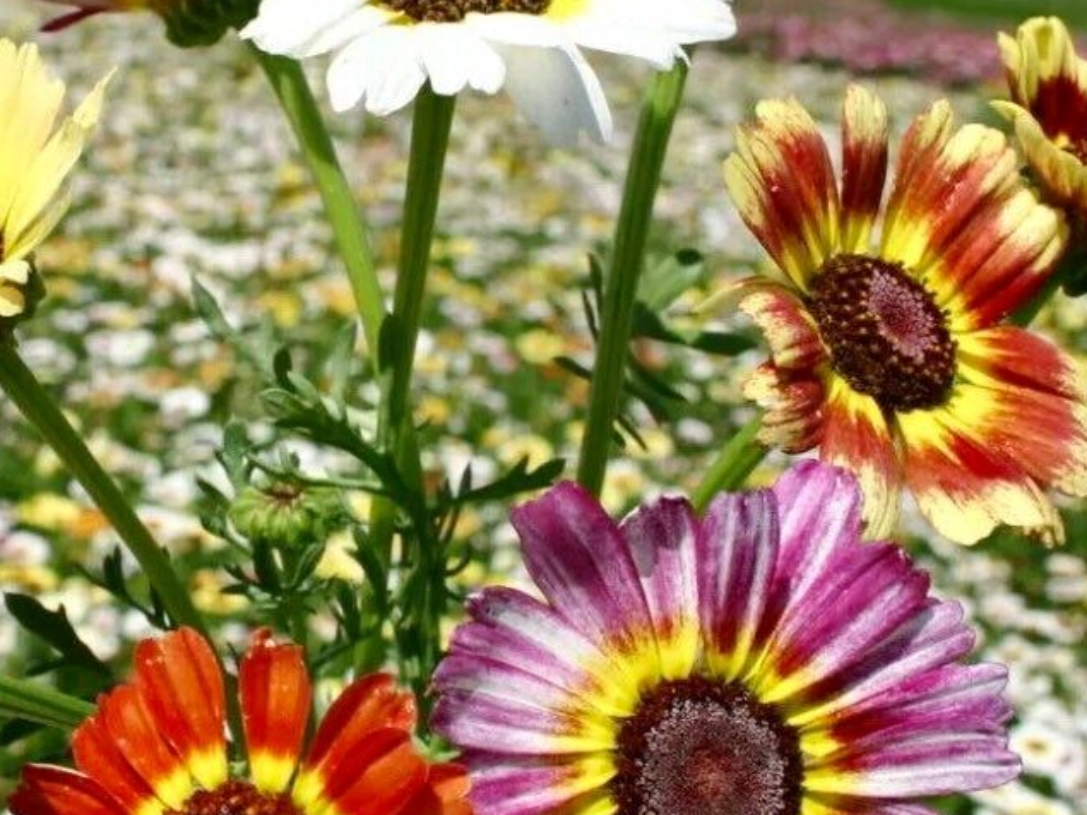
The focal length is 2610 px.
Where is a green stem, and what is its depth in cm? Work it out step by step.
Position in the image: (406, 315)
Edge pixels: (372, 666), (428, 88)
Size in pixels = √((428 − 372)² + (666 − 88)²) = 581 px
True size ≈ 6.8 cm
Distance = focal length × true size / size in pixels = 2610 × 6.8 / 581 = 30.5 cm
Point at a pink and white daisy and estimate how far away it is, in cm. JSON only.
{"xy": [724, 762], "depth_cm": 27.7}
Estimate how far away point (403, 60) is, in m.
0.269
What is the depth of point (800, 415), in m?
0.271
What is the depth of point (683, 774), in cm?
27.6
